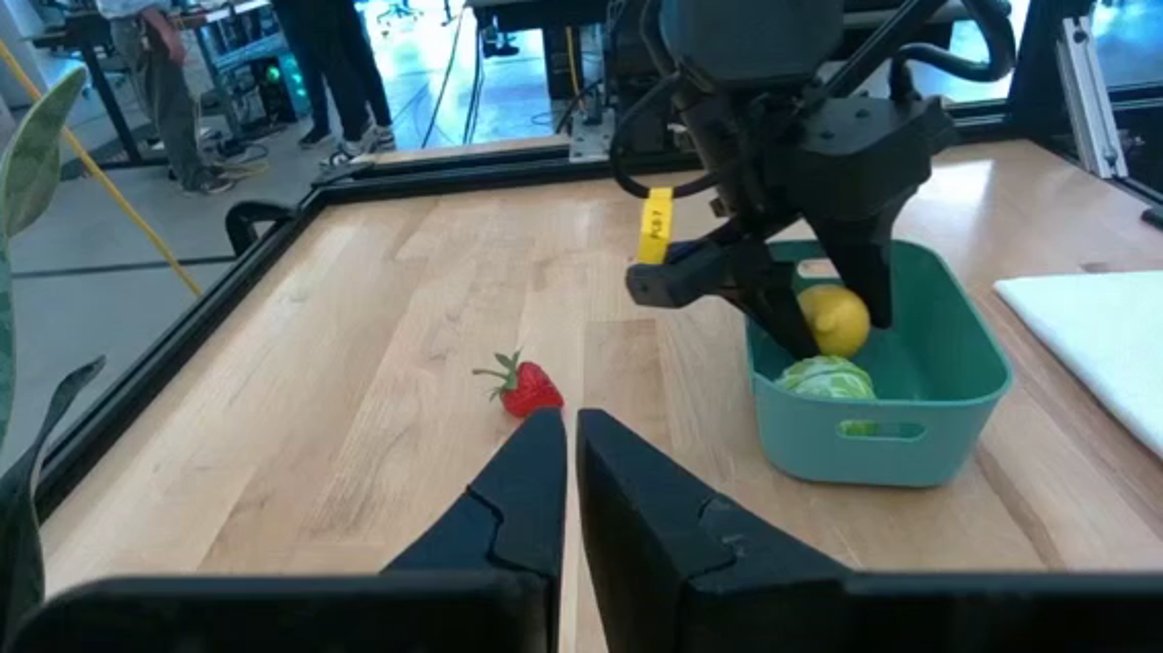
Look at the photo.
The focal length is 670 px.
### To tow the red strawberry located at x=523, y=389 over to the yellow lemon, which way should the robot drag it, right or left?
right

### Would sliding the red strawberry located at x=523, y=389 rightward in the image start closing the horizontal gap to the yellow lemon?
yes

